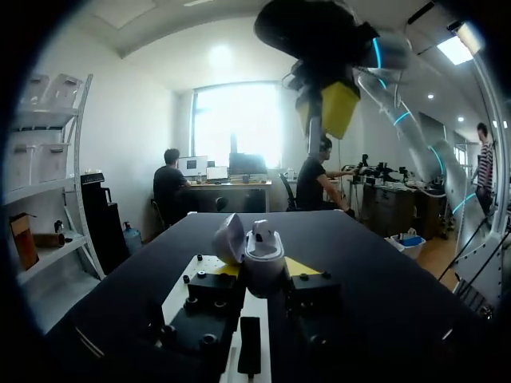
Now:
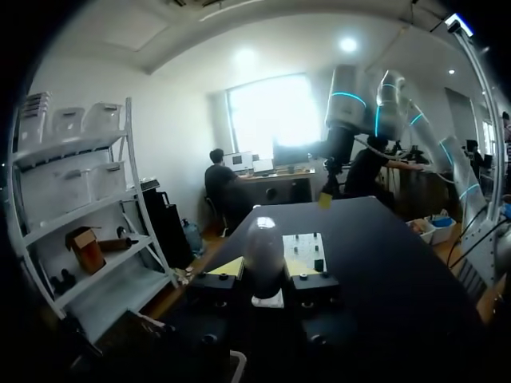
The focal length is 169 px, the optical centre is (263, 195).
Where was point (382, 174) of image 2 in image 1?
[345, 191]
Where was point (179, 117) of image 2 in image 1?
[140, 110]
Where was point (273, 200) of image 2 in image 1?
[222, 210]
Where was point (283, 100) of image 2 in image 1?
[250, 107]
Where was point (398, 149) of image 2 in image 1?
[364, 165]
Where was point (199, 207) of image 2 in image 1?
[144, 211]
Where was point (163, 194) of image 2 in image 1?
[106, 190]
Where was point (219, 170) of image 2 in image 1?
[170, 172]
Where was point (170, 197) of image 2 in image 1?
[113, 195]
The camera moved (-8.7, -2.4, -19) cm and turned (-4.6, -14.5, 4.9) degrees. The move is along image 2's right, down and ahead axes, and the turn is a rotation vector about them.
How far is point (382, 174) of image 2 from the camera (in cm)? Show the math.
Match in image 1: (345, 191)
Lens distortion: too large to triangulate
Depth ≈ 238.7 cm
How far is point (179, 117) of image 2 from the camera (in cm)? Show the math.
Match in image 1: (140, 110)
Lens distortion: too large to triangulate
Depth ≈ 217.9 cm
